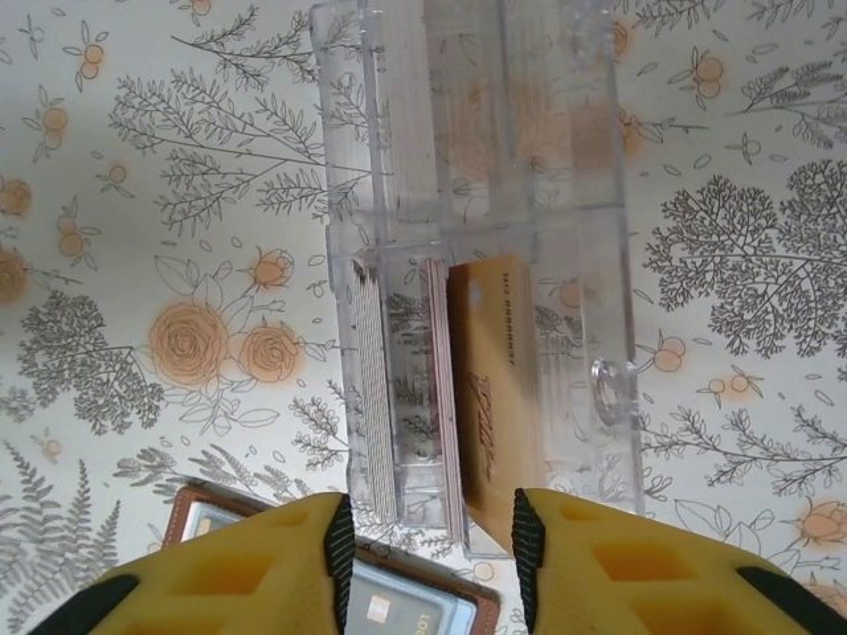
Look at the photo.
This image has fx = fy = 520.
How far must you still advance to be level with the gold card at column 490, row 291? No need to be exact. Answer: 7 cm
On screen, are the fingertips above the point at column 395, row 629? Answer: yes
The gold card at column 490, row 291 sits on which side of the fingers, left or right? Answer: right
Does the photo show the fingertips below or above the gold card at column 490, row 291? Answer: below
